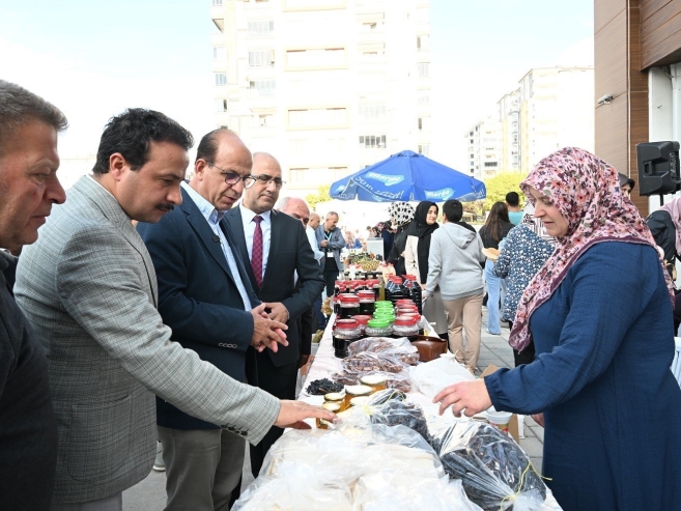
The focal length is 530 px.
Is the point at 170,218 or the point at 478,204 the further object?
the point at 478,204

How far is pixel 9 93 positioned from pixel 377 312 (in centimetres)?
258

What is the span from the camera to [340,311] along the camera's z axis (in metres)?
3.97

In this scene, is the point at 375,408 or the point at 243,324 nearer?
the point at 375,408

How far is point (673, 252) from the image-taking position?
6.25 meters

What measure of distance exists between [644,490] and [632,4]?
8.62 m

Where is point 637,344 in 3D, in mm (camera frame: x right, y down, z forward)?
(932, 279, 1672)

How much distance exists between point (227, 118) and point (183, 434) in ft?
211

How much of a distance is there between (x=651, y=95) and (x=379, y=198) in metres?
4.51

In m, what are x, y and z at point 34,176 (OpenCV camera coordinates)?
(-0.63, -0.16, 1.09)

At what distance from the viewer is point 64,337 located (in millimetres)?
1444

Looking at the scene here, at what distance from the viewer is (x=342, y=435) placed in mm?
1525

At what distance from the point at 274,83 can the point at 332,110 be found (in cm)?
626

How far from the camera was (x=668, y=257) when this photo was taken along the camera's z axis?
616 cm

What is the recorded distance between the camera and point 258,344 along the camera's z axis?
2.29 metres

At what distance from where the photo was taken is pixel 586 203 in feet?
5.89

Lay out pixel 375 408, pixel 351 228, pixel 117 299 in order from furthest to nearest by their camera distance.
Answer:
pixel 351 228, pixel 375 408, pixel 117 299

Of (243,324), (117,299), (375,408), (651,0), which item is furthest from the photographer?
(651,0)

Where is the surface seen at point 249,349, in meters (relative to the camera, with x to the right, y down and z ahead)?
(-0.47, 0.49, 2.73)

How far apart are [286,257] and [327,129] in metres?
49.3

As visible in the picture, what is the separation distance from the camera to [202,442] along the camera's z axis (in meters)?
2.15

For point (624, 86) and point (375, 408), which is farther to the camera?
point (624, 86)

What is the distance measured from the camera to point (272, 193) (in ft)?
11.2
